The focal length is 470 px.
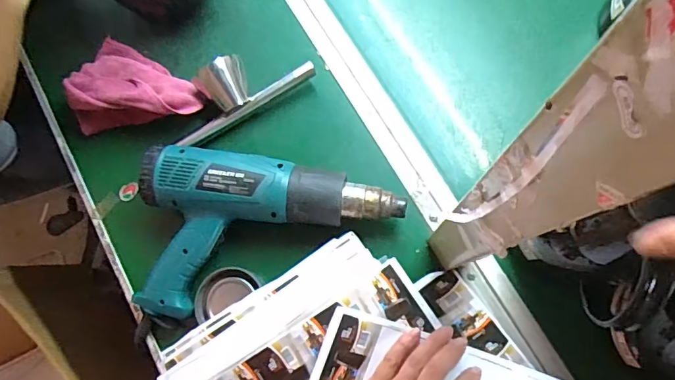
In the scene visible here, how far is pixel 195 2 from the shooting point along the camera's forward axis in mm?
605

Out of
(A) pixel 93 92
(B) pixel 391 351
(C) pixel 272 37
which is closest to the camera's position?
(B) pixel 391 351

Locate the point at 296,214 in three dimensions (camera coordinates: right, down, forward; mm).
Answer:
(-43, 26, 491)

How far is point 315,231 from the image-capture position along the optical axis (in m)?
0.635

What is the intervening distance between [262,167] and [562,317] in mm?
342

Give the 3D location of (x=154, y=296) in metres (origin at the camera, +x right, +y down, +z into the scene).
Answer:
(-0.194, 0.113, 0.499)

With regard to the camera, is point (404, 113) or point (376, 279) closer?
point (376, 279)

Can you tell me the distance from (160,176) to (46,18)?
297mm

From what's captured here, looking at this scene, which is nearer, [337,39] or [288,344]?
[288,344]

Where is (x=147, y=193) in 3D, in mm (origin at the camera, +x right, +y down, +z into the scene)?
(-201, 4, 498)

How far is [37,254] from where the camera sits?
3.969 feet

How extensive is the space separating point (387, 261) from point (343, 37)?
0.288 m

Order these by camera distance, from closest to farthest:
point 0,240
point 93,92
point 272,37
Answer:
1. point 93,92
2. point 272,37
3. point 0,240

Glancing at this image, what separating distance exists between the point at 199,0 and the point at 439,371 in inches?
20.57

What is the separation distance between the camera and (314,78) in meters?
0.574

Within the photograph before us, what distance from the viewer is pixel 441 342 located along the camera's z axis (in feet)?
1.500

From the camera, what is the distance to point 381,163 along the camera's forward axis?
0.551 meters

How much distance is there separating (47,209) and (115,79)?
2.740ft

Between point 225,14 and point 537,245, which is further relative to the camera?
point 225,14

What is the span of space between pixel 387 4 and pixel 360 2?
34 millimetres

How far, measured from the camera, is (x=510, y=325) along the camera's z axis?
0.496 m

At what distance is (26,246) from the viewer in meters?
1.166

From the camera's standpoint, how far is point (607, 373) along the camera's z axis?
1.502ft
